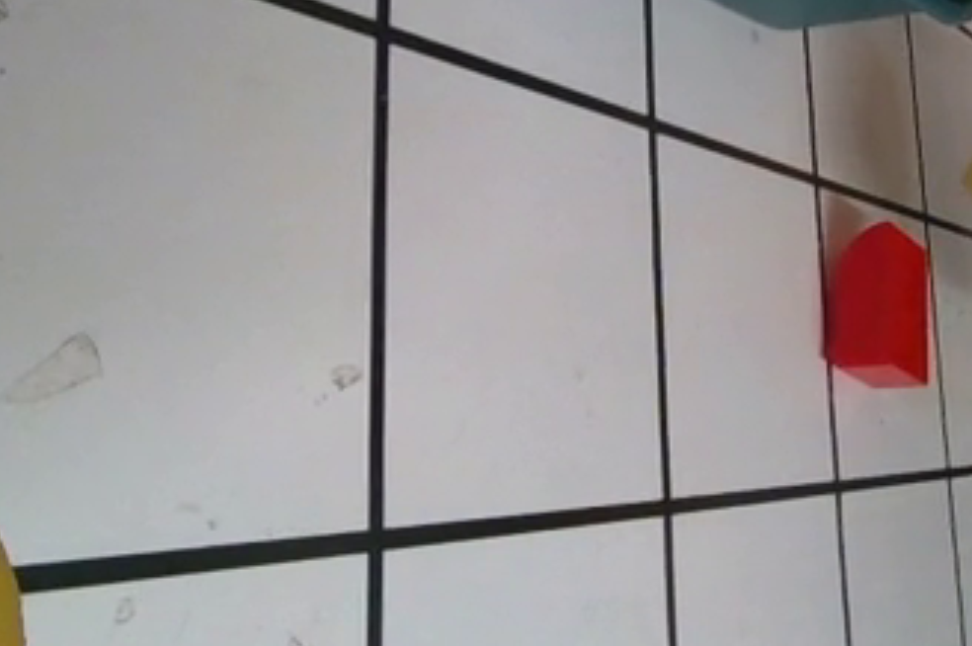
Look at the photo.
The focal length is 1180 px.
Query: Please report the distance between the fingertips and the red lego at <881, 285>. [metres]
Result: Approximately 0.307 m.
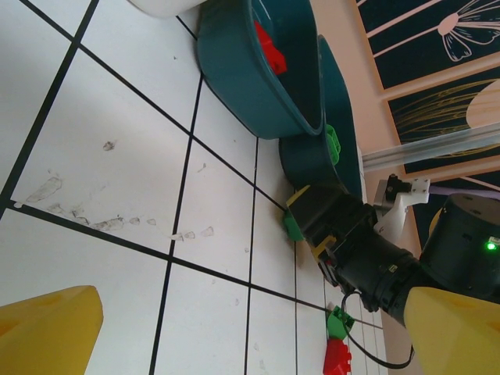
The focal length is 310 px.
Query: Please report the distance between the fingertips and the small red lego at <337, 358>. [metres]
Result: Approximately 0.361 m.
